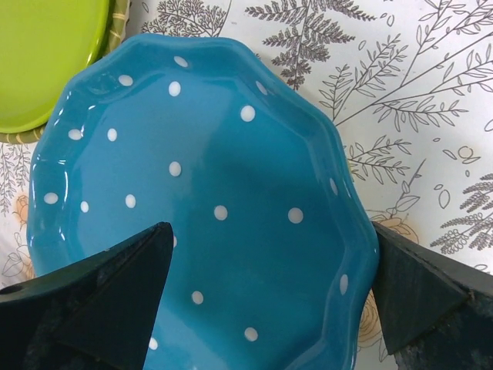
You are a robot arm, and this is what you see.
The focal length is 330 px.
The distance from the fingertips to the teal plate at pixel 184,142 is 6.1 centimetres.
The lateral shift required before the jaws line up with the lime green plate at pixel 16,45 is 16.1 centimetres left.
Along the gripper's pointing direction, the lime green plate at pixel 16,45 lies ahead of the fingertips by 12.4 centimetres.
